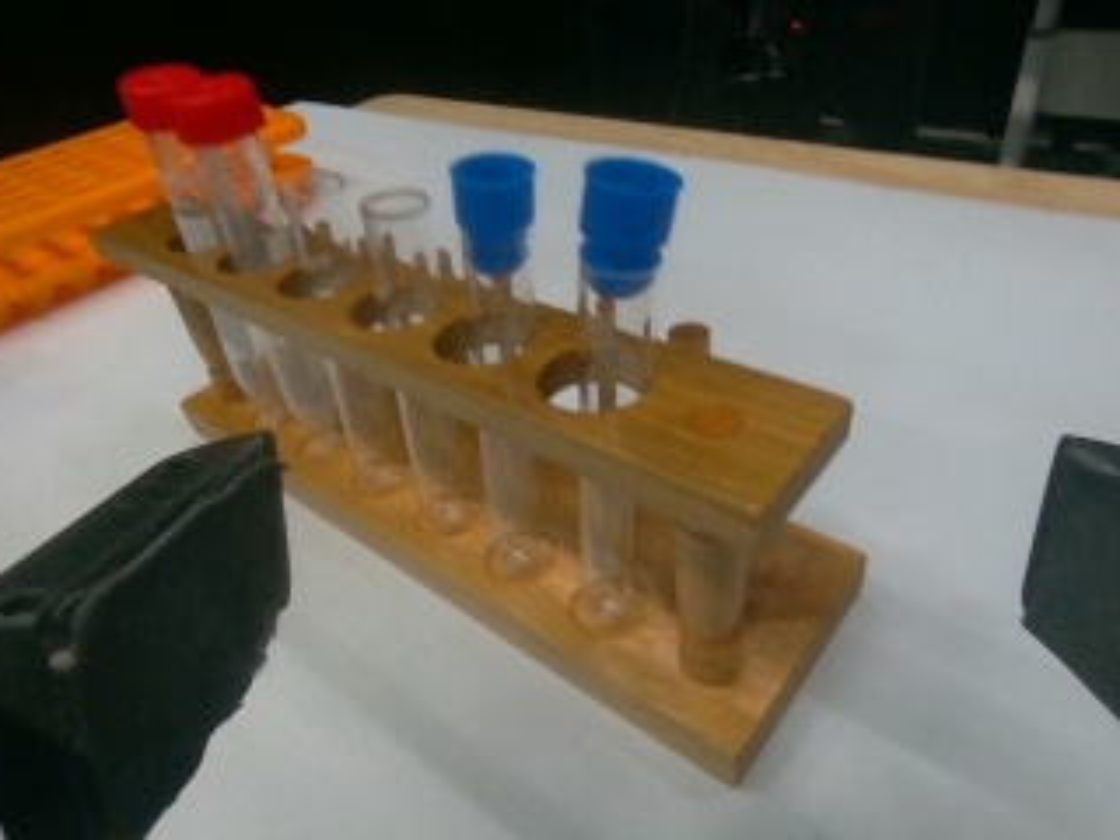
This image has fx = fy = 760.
Prompt: the blue cap at (491, 176) how wide
Give it in cm. Return JSON.
Response: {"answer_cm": 1.4}

Prompt: dist the blue cap at (491, 176) to the wooden rack at (719, 446) (cm)? Return JSON.
Response: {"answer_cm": 6.8}

